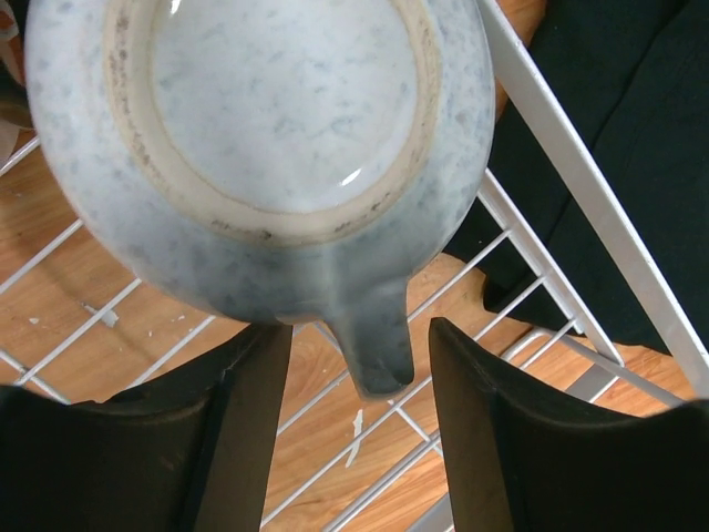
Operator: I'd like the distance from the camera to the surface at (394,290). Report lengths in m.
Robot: 0.091 m
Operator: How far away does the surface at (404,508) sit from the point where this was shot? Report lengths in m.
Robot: 0.245 m
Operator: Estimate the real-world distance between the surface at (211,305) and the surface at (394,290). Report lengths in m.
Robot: 0.037 m
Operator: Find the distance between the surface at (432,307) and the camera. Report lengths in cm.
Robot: 22.5 cm
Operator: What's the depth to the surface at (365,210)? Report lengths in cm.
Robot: 8.3 cm
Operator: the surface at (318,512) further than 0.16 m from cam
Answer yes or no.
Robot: Yes
